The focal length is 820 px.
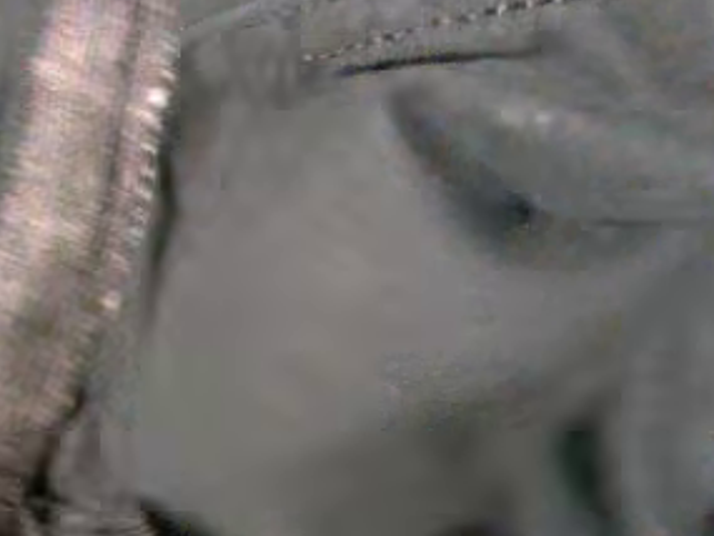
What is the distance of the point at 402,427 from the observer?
125 millimetres

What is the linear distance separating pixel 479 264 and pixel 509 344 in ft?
0.041

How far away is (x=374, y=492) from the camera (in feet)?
0.421

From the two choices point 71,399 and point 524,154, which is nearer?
point 524,154

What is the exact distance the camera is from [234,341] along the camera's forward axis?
12.9 cm

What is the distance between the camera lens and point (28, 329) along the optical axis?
13.9 centimetres

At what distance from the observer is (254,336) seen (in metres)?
0.127

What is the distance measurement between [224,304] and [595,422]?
59 mm

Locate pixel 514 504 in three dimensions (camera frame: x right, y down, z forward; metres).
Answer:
(0.024, 0.036, 0.127)

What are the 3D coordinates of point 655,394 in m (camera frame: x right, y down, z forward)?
(0.044, 0.019, 0.125)

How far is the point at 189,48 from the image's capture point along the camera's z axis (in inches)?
5.18

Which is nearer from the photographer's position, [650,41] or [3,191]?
[650,41]

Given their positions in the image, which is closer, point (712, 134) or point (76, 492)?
point (712, 134)

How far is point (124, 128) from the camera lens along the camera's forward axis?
134 millimetres

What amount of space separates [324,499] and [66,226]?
6.3 centimetres

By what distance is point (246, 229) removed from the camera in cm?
12.7

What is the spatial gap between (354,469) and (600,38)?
0.073 meters

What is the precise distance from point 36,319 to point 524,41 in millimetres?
93

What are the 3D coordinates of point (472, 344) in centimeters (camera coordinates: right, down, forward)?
(1.6, 1.1, 12.1)

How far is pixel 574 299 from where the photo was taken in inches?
4.79
